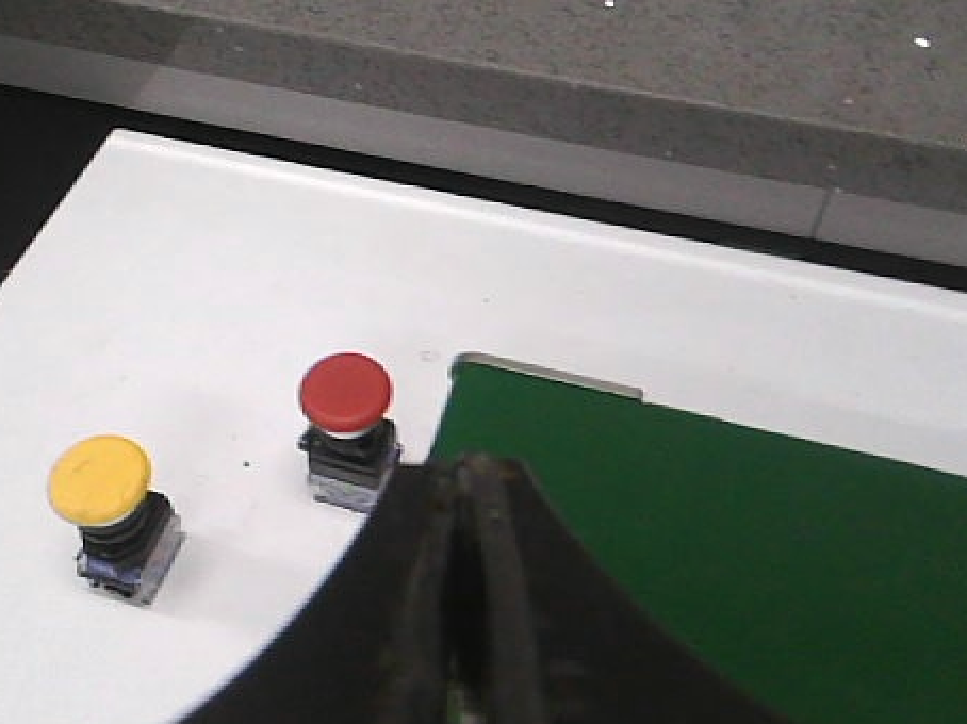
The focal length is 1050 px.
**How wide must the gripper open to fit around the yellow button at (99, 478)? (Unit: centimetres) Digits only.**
3.6

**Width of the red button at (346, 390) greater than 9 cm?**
No.

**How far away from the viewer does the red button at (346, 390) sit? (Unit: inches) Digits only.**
16.8

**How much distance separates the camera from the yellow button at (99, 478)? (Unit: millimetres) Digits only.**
398

